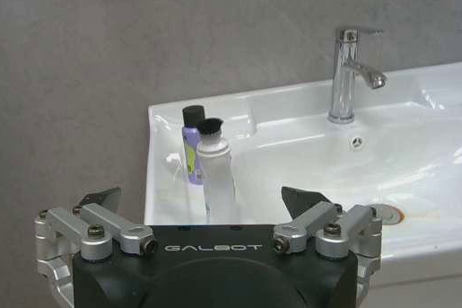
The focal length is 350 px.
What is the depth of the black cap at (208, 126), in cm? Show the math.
Real size ≈ 2.7 cm
Opposite edges: (197, 126), (221, 126)
Size in pixels = 221 − 197 = 24 px
Distance = focal length × real size ÷ size in pixels = 350 × 2.7 ÷ 24 = 39.4 cm
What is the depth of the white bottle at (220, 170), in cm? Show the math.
Real size ≈ 3.3 cm
Opposite edges: (203, 173), (230, 169)
Size in pixels = √((230 − 203)² + (173 − 169)²) = 27 px
Distance = focal length × real size ÷ size in pixels = 350 × 3.3 ÷ 27 = 42.8 cm
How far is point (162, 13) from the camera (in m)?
0.70
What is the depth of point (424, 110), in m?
0.73
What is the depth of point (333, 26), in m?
0.73
